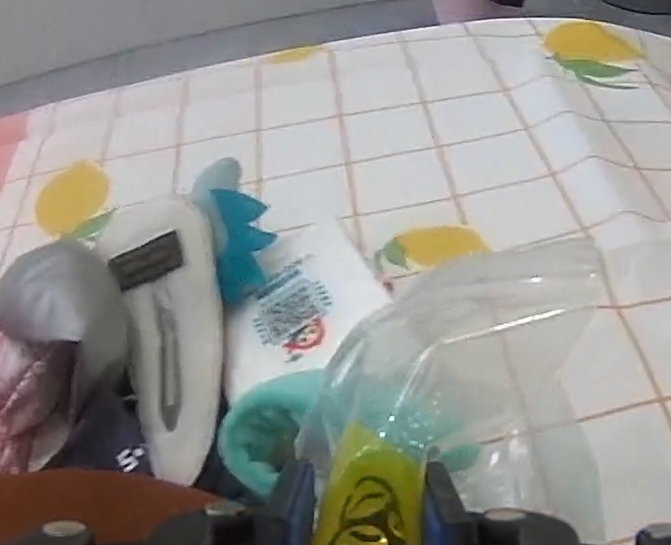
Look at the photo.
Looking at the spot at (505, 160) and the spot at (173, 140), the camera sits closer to the spot at (505, 160).
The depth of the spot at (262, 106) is 17 in.
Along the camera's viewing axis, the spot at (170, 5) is 61 in out.
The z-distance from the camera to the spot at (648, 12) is 55 in.
